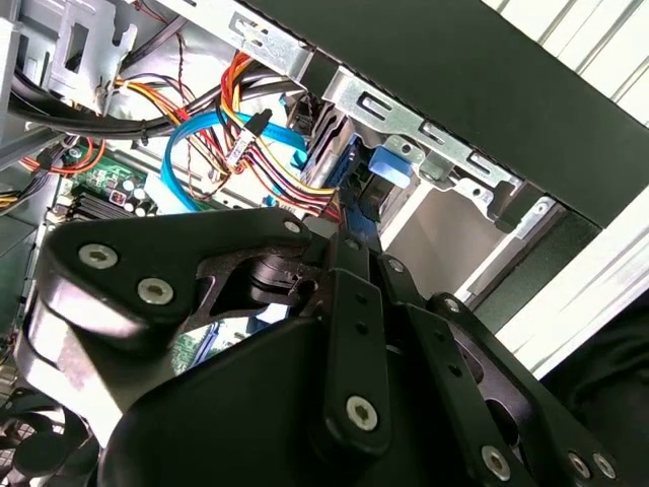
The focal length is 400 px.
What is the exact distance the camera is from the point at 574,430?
0.09m

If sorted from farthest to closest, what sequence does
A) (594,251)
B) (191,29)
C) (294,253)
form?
(594,251) → (191,29) → (294,253)

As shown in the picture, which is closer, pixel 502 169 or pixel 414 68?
pixel 414 68

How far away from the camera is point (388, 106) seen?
0.14 meters

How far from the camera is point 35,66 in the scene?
0.27m

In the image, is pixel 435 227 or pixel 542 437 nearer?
pixel 542 437

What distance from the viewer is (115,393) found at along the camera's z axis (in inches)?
2.46

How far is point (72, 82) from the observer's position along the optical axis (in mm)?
233

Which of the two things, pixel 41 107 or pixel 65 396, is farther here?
pixel 41 107

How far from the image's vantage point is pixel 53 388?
73 mm

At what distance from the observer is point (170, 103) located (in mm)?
227

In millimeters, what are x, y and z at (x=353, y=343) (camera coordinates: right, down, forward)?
(6, 20, 77)

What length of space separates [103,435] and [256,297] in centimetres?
5.1

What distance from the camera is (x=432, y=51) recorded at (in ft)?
0.41

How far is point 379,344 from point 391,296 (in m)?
0.03

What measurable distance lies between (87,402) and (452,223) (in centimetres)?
22.2

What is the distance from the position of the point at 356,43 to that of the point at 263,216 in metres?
0.06

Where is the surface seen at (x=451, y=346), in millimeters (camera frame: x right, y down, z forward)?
(30, 24, 92)

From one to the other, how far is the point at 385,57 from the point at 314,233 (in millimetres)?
61

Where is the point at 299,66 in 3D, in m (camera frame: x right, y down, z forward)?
(-0.008, -0.058, 0.132)

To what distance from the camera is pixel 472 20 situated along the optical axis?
122mm

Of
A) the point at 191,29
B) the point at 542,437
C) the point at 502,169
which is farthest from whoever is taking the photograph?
the point at 191,29

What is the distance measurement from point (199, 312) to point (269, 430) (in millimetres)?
42
